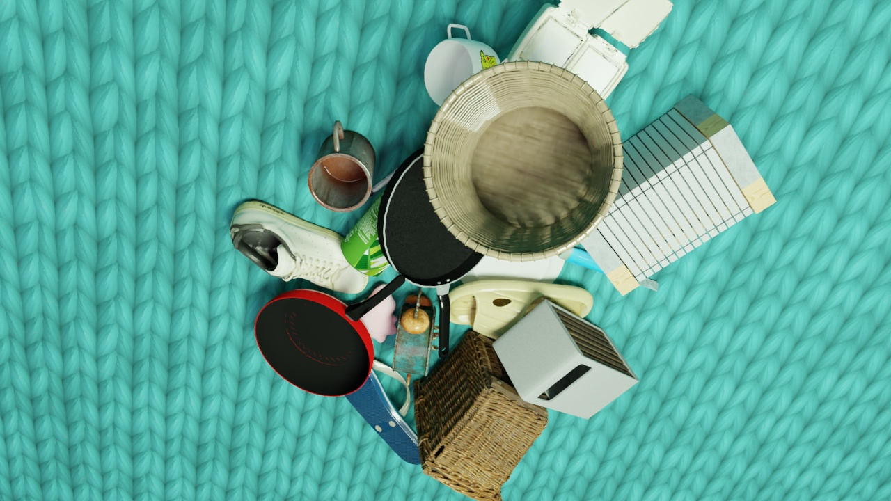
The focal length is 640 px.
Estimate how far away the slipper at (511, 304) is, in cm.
107.9
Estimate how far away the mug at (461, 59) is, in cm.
87.5
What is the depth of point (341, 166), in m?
0.885
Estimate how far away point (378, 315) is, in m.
1.080
